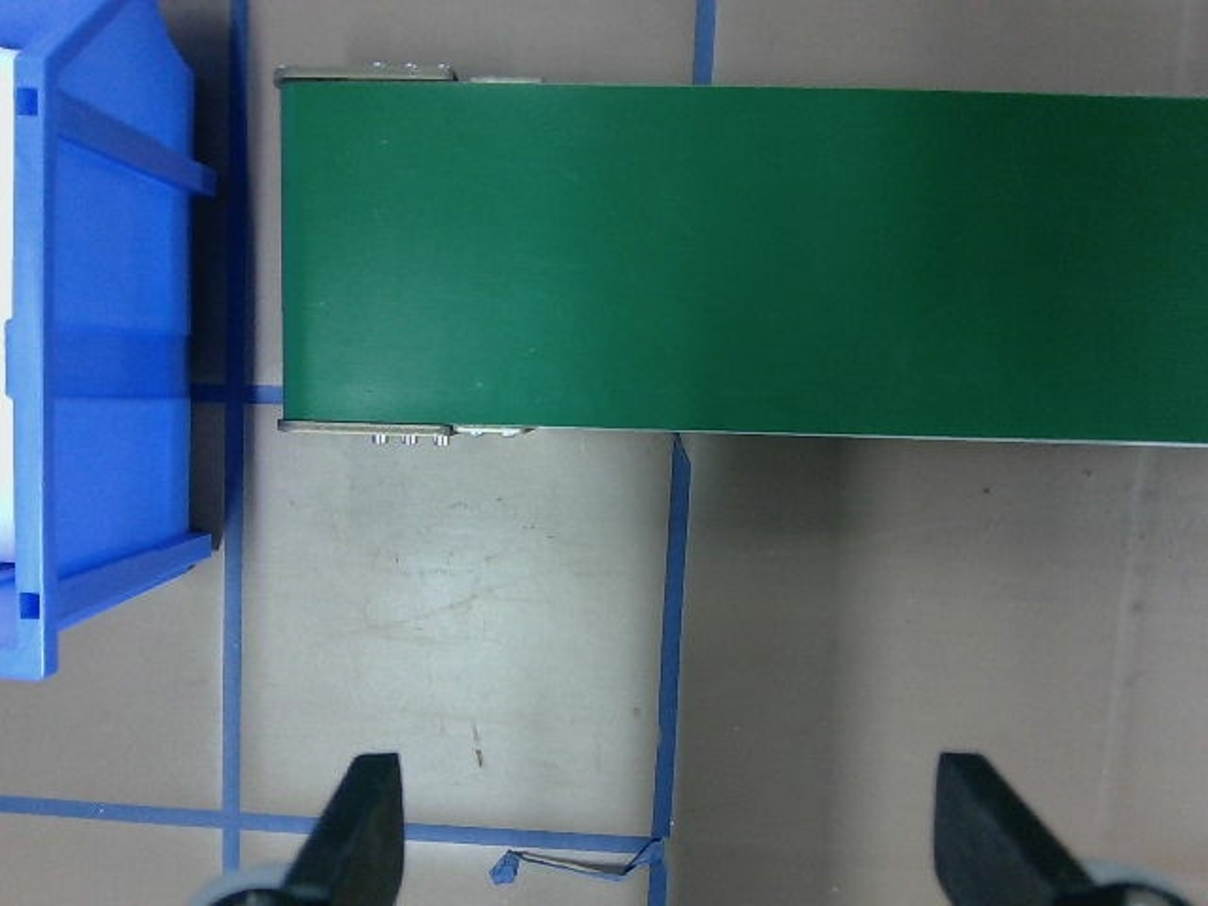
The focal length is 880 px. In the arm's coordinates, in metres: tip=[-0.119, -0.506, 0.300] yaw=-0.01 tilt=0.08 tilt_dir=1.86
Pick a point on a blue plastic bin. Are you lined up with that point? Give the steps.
Blue plastic bin: at (106, 180)
Going straight down, the gripper lands at: (651, 541)
Error right in the picture ≈ -0.229 m
Error up in the picture ≈ 0.173 m
Picture right, in the arm's axes = (cos(yaw), sin(yaw)) = (cos(-0.01), sin(-0.01)) = (1.000, -0.010)
Picture up, in the arm's axes = (-sin(yaw), cos(yaw)) = (0.010, 1.000)
Move = error right × picture right + error up × picture up = -0.229 × (1.000, -0.010) + 0.173 × (0.010, 1.000) = (-0.227, 0.175) m
Target = tip + move = (-0.119, -0.506) + (-0.227, 0.175) = (-0.346, -0.331) m
Distance to move = √((-0.227)² + 0.175²) = 0.287 m
Lined up (within 0.02 m)? 0.287 ≥ 0.02, so no
